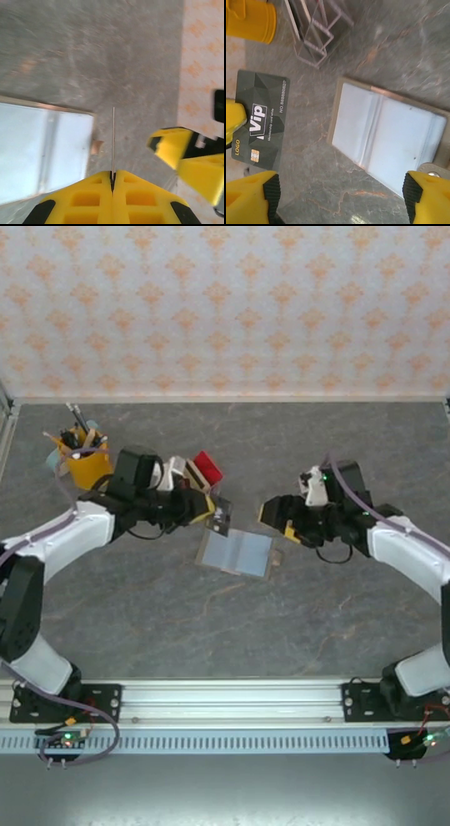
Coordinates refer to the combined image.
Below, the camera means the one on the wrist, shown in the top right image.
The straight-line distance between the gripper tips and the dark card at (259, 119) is 10.3 cm.
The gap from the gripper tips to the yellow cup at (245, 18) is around 40.8 cm.
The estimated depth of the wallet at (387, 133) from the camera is 19.5 cm.
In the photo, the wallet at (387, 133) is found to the right of the gripper.
